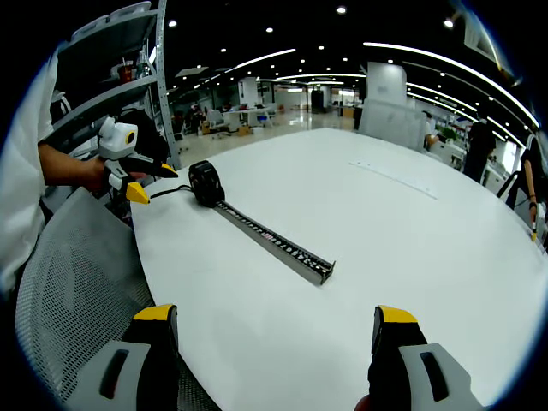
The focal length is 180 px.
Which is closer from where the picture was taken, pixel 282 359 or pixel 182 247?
pixel 282 359

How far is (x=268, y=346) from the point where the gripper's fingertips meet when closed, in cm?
6.0

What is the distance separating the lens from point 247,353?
0.430 feet

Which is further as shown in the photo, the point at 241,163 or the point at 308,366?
the point at 241,163

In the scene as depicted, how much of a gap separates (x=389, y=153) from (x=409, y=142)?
430mm

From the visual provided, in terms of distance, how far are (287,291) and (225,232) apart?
0.149m

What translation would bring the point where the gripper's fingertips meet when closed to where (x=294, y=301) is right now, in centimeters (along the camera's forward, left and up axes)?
(4.8, -1.4, -2.7)

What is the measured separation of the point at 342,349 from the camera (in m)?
0.126

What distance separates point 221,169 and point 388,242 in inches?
19.72

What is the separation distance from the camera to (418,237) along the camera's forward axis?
22.2 cm

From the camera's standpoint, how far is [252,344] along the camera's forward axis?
0.138 meters

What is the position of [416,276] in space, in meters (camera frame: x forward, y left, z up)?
(0.172, -0.178, -0.077)

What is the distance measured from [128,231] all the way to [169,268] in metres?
0.193

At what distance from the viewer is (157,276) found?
0.215m

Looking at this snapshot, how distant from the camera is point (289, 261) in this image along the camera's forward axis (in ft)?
0.728

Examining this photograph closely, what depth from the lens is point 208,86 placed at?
15.617 ft

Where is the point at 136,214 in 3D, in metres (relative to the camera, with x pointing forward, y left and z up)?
(0.370, 0.367, 0.006)

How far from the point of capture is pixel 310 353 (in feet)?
0.421

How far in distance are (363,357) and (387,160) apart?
0.592 metres

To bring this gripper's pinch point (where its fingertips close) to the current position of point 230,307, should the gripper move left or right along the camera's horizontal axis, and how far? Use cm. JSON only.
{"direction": "left", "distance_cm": 5.3}

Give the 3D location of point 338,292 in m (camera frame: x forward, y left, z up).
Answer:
(0.176, -0.066, -0.082)

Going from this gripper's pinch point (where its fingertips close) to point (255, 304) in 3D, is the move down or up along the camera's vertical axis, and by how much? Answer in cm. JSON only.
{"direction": "down", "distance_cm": 3.0}

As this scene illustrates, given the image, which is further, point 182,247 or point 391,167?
point 391,167

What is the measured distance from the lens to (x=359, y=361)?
0.113 meters

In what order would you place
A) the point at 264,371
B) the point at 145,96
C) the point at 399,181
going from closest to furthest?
the point at 264,371 < the point at 399,181 < the point at 145,96

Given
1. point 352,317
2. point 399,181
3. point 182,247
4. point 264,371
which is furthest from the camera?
point 399,181

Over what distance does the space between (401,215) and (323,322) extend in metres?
0.239
